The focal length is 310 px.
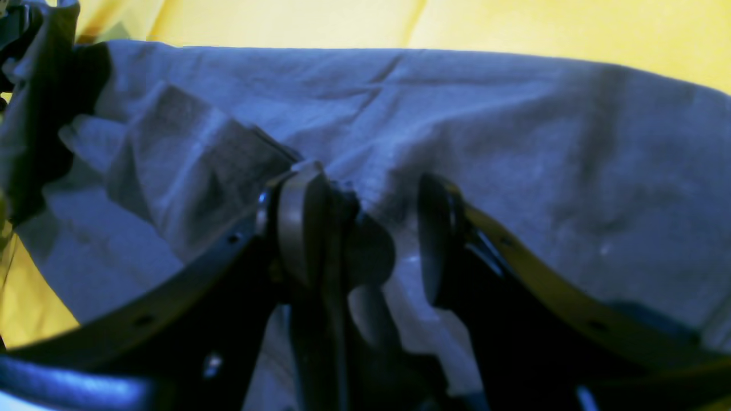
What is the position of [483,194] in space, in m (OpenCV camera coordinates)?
(0.046, -0.004, 0.124)

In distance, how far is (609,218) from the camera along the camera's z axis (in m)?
0.111

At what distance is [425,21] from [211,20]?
0.569 feet

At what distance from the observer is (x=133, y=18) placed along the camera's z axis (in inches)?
11.36

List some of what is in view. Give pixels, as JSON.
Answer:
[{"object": "T-shirt", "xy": [457, 115]}]

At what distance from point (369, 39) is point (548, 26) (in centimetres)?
9.0

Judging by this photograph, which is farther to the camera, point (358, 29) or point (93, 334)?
point (358, 29)

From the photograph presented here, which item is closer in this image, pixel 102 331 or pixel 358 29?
pixel 102 331

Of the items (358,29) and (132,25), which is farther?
(132,25)

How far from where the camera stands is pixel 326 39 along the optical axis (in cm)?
19.0

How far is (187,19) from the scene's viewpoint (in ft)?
0.834

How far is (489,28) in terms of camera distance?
0.500ft

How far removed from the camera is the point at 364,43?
179 mm

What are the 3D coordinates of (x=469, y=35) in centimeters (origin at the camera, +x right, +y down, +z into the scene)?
(5.1, -8.4, 15.4)

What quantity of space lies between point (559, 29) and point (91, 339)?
0.189 m

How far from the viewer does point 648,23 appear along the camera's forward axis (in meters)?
0.128

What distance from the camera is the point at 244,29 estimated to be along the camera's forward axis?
22.3 cm
